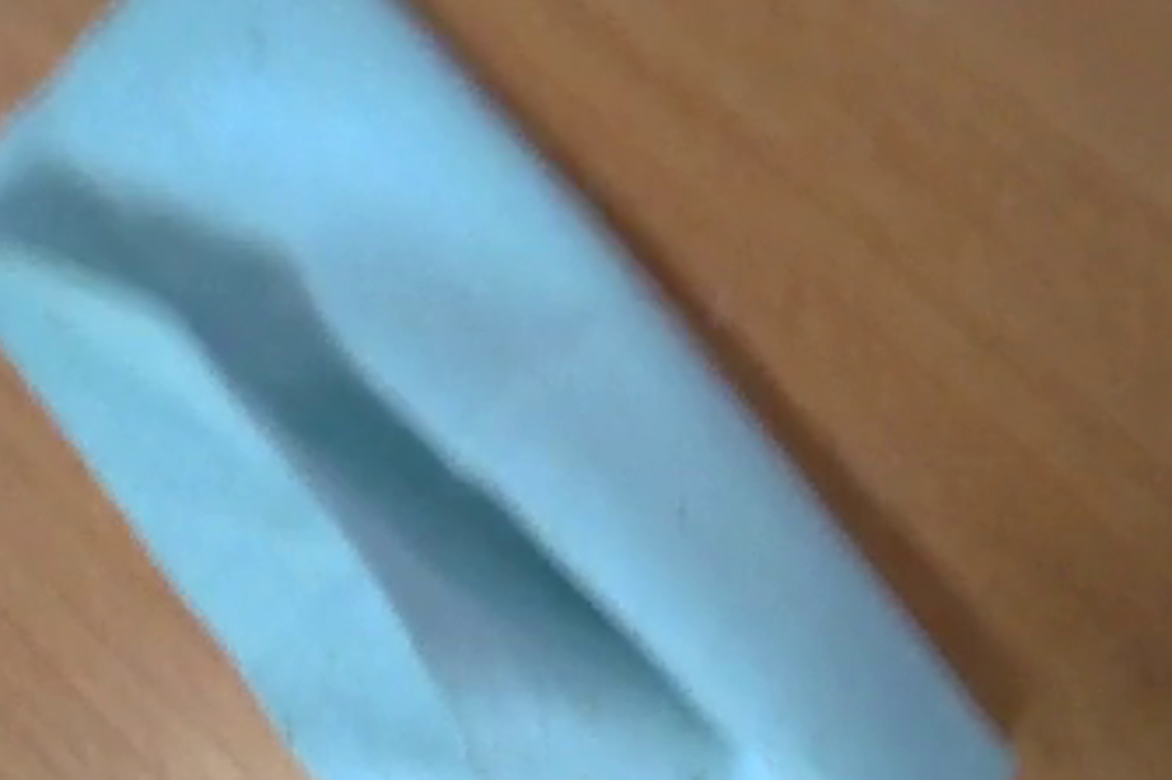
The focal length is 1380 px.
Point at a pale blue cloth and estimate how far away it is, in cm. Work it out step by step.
Location: (544, 613)
Edge pixels: (213, 628), (652, 293)
Size in the image = sqrt((652 - 213)^2 + (628 - 293)^2) = 552 px
Real size ≈ 6.7 cm
Distance from the camera = focal length * real size / size in the image = 1380 * 6.7 / 552 = 16.8 cm
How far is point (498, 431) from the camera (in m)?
0.16
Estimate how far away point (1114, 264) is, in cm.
13.5
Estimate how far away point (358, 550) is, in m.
0.16
